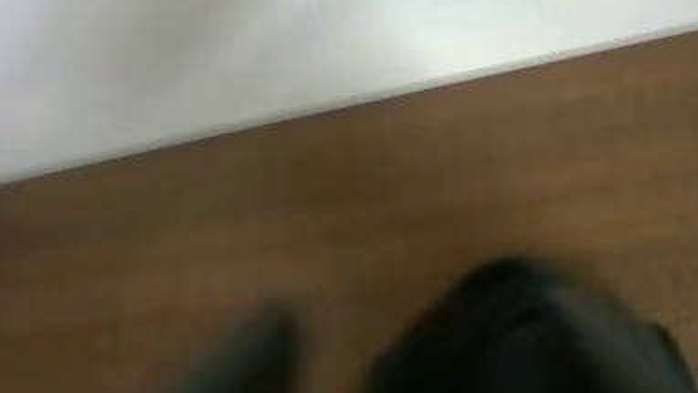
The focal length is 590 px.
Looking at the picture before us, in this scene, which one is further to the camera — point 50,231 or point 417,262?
point 50,231

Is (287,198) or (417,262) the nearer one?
(417,262)

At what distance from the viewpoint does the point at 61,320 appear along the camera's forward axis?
21.41 inches

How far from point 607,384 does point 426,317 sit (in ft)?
1.17

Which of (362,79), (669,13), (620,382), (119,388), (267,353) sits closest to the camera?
(620,382)

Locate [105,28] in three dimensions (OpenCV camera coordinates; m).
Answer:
(-0.156, -0.109, 0.396)

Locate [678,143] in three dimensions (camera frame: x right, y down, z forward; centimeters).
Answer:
(22.9, -3.6, 38.6)

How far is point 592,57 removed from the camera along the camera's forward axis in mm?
428

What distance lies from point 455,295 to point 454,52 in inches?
6.92

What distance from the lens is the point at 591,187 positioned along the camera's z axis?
0.40 metres

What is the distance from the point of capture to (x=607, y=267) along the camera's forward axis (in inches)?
15.03

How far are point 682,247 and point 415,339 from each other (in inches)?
7.45

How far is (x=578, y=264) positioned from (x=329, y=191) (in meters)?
0.20

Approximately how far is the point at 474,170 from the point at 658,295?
0.15m

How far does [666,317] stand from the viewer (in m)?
0.36

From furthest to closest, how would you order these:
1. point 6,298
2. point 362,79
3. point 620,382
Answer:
1. point 6,298
2. point 362,79
3. point 620,382

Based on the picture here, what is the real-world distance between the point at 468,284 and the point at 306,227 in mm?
138

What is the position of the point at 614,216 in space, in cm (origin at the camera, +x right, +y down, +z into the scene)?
(18.2, 1.4, 38.9)

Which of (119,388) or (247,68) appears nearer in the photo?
(247,68)

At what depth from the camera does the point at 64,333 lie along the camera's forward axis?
0.54 metres

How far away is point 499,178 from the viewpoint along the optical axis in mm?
429

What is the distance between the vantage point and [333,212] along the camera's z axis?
473 millimetres

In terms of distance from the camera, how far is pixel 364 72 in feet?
1.48
